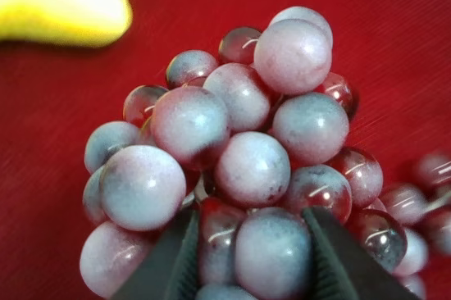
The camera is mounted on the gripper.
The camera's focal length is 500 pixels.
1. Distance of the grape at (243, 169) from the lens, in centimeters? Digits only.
10.7
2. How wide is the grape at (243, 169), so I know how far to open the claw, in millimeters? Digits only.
17
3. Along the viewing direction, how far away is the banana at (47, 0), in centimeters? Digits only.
24.0
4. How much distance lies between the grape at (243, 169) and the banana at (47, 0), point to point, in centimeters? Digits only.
17.6
